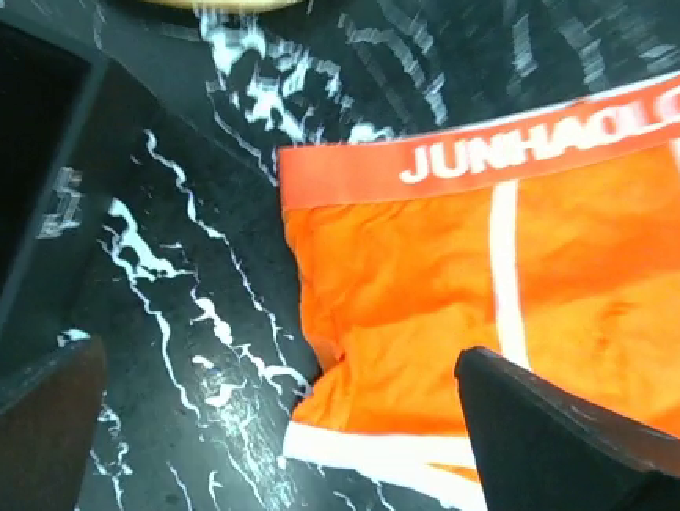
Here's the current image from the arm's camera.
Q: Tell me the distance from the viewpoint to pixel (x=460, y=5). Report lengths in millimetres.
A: 320
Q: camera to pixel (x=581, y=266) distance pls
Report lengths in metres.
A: 0.312
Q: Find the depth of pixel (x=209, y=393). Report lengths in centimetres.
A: 32.0
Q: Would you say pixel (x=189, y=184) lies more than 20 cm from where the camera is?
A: Yep
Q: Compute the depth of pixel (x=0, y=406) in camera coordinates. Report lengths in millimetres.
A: 91
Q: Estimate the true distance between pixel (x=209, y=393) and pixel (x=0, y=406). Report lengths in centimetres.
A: 23.5
